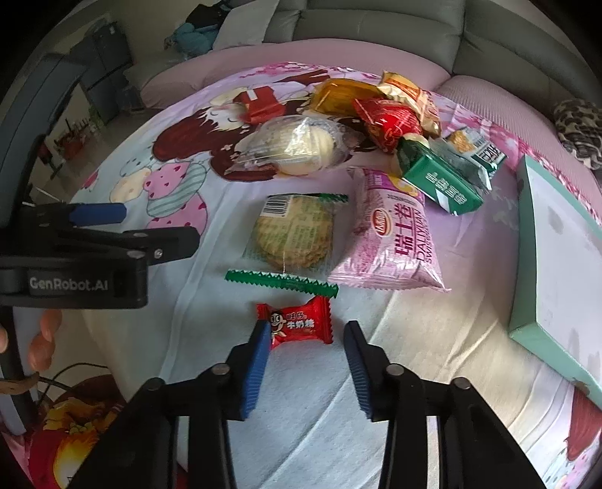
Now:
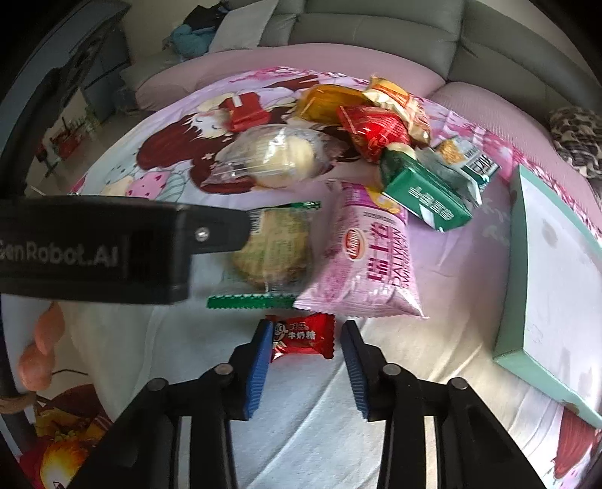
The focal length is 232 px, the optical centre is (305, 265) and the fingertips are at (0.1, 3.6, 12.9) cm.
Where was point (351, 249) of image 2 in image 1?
[379, 227]
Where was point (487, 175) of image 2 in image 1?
[495, 163]
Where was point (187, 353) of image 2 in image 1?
[216, 333]
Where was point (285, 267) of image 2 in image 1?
[304, 252]
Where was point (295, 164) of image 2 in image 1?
[318, 152]
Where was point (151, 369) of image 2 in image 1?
[177, 350]
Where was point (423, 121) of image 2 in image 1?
[434, 113]
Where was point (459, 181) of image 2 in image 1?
[469, 169]
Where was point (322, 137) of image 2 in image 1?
[340, 128]
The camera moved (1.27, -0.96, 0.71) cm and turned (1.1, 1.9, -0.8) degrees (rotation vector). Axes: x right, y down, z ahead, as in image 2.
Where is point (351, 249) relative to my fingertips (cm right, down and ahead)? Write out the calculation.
Match in image 1: (379, 227)
Lens distortion: too large to triangulate
Estimated depth ~ 11.0 cm
Right of the camera = (x - centre x) * depth / focal length = (351 - 305) * 11.0 / 232 = 2.2 cm
Down from the camera = (y - centre y) * depth / focal length = (249 - 265) * 11.0 / 232 = -0.8 cm
From the fingertips = (right, down, depth) - fingertips = (2.2, -0.8, 11.0) - (0.1, 3.6, 12.9) = (2.1, -4.4, -1.9) cm
Would the fingertips close on that exact spot? no
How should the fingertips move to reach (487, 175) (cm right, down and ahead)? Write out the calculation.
Match in image 1: (495, 163)
Lens distortion: too large to triangulate
Estimated depth ~ 13.2 cm
Right of the camera ~ 14.6 cm
Down from the camera ~ -7.3 cm
From the fingertips = (right, down, depth) - fingertips = (14.6, -7.3, 13.2) - (0.1, 3.6, 12.9) = (14.5, -10.9, 0.3) cm
Would the fingertips close on that exact spot? no
